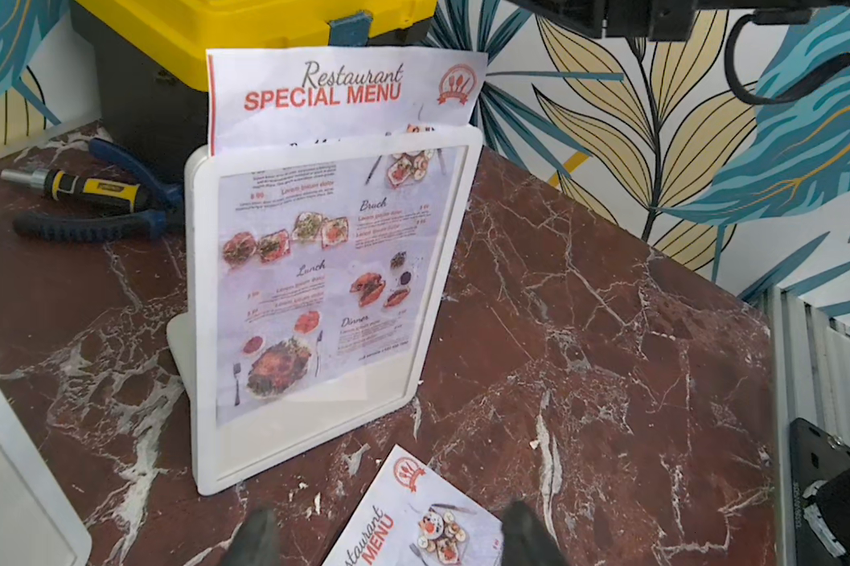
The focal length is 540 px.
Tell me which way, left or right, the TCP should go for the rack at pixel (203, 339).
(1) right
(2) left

2

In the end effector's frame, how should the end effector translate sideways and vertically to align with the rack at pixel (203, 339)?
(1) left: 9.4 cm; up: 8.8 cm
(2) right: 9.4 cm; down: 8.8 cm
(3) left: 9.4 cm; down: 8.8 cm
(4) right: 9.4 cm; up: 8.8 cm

3

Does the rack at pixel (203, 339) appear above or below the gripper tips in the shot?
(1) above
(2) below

1

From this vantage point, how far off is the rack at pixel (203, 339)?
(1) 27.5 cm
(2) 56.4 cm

1

